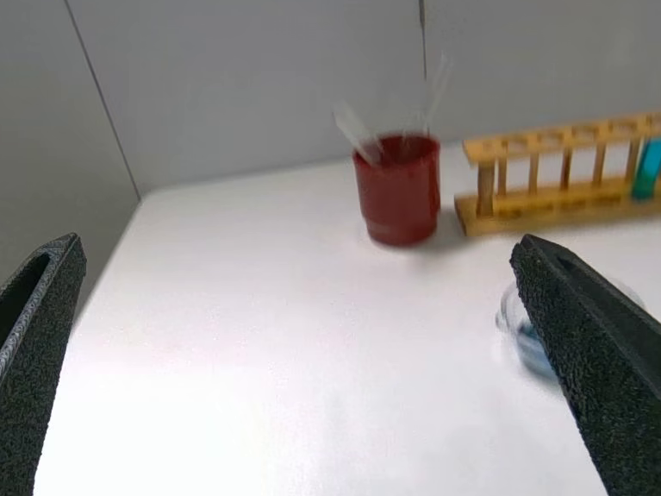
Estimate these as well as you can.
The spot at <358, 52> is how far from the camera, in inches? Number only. 26.8
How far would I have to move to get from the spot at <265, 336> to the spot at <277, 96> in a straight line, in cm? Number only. 35.4
